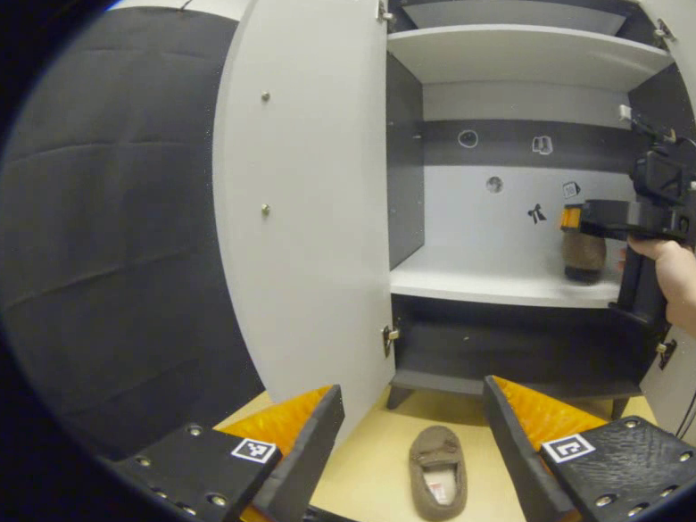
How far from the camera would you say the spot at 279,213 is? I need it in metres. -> That's 0.222 metres.
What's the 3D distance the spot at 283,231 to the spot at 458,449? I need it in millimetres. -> Somewhere around 435 millimetres.
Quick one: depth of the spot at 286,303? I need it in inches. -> Maybe 9.5 inches.
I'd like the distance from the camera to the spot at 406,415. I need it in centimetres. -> Close to 46.4 centimetres.
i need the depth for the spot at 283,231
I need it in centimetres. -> About 22.9 centimetres.
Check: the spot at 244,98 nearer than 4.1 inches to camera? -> no
